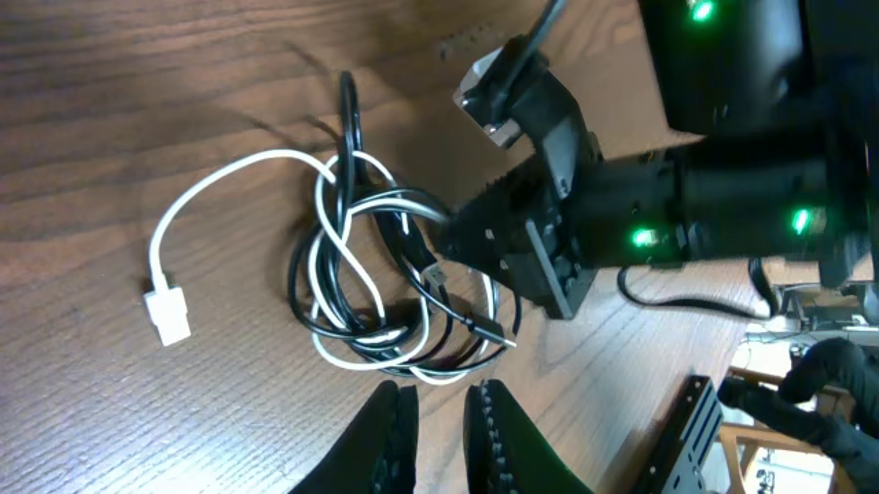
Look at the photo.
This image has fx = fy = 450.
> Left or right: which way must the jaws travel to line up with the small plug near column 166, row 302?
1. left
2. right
1
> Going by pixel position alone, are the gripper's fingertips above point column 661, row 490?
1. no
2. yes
2
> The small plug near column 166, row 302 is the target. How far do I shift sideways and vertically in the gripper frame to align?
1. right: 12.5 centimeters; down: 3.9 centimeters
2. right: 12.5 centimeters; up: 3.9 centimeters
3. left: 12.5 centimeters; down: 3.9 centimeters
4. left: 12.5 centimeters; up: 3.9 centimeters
3
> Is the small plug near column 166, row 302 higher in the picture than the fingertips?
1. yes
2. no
1
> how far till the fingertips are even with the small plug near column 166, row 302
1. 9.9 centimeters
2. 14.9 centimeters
1
